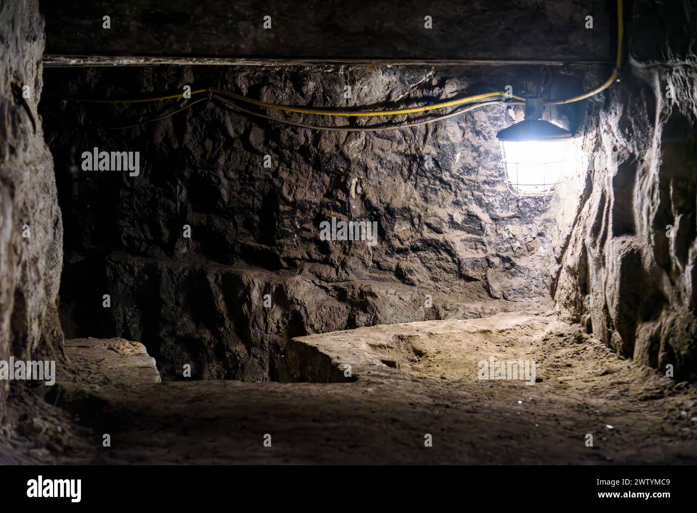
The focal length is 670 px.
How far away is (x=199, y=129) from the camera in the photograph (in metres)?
5.12

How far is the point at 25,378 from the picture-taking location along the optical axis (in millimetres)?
2520

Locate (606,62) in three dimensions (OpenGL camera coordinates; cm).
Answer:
(134, 101, -346)

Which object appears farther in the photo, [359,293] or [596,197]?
[359,293]

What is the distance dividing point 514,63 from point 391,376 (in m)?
1.75

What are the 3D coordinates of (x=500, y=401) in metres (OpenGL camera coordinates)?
(0.67, -0.64, -2.93)

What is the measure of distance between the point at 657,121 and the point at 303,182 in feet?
9.06

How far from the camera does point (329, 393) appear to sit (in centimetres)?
289

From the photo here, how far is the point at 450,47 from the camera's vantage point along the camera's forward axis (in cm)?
347

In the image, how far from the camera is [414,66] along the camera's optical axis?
4684mm

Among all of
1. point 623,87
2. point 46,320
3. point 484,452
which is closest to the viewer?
point 484,452

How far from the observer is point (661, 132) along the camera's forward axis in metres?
3.03

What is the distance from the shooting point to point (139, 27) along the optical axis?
3359 millimetres

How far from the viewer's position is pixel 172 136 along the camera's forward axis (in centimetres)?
514

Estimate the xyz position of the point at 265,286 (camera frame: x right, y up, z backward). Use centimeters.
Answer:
(-64, -23, -520)

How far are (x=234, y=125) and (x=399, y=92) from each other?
1271 mm

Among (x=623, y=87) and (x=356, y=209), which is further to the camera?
(x=356, y=209)

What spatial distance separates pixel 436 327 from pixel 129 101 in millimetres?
2811

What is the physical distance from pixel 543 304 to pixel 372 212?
151 centimetres

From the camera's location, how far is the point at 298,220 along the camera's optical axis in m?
5.24

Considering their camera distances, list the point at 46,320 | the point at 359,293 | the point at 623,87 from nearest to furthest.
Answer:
the point at 46,320 → the point at 623,87 → the point at 359,293

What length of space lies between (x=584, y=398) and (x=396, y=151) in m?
2.70

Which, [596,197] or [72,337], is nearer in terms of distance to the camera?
[596,197]
